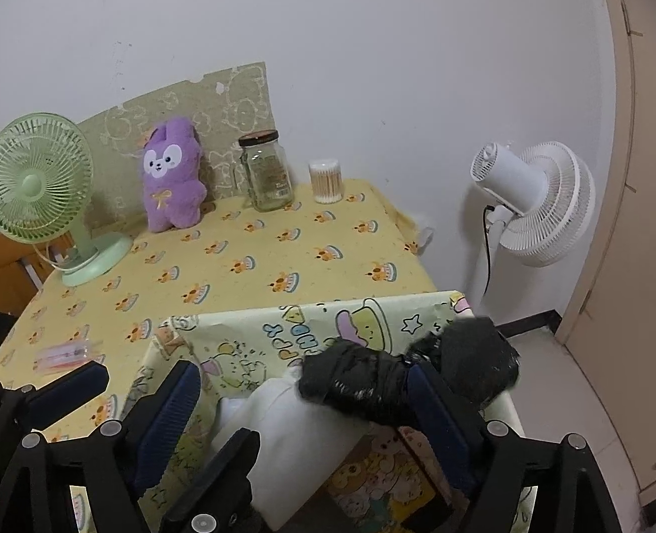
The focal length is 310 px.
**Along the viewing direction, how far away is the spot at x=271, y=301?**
0.344 m

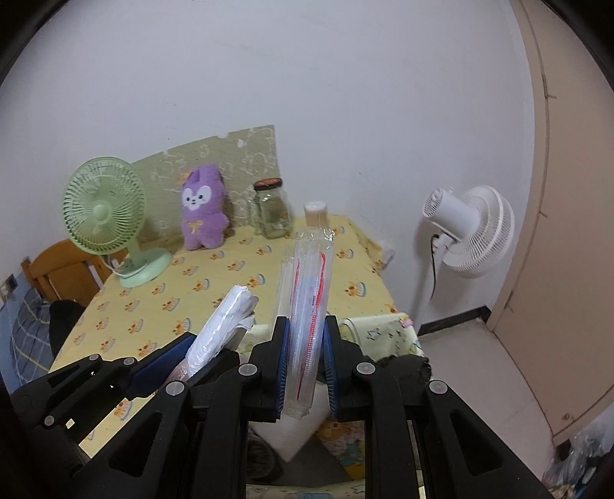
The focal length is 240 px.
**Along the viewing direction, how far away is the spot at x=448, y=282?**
0.925 m

